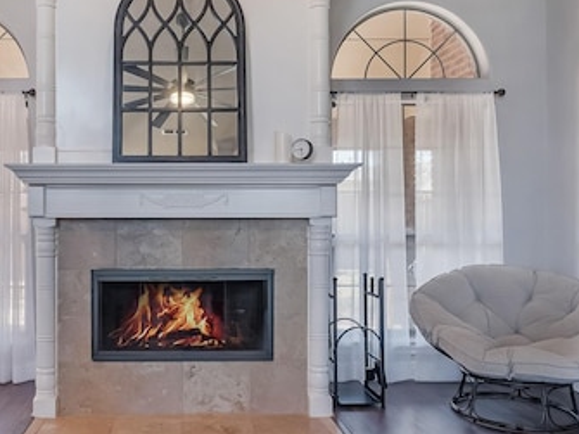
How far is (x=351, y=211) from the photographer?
4846 mm

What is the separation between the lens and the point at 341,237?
4831 mm

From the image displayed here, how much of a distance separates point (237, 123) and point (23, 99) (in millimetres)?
1687

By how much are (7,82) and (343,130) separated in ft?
8.15

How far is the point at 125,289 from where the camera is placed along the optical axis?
4.08m

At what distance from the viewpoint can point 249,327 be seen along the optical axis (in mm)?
4201

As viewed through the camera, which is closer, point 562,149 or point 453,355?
point 453,355

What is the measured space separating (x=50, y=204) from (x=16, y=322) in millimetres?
1197

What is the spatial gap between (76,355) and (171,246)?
0.89 metres

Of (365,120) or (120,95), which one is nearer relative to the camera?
(120,95)

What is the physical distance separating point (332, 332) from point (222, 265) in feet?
3.58

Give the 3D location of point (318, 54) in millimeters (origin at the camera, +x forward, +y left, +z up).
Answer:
(4100, -176, 1015)

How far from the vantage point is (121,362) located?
3988 mm

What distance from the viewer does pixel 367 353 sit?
472 cm

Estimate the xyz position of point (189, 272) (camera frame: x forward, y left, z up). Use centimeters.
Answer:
(406, 63, -35)

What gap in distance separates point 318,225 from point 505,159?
5.90ft

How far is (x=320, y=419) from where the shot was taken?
4.05 m

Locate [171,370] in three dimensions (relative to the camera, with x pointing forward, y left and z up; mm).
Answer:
(4038, 733, -955)

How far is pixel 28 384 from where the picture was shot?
444cm

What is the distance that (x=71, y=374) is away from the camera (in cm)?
392

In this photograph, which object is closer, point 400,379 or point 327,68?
point 327,68
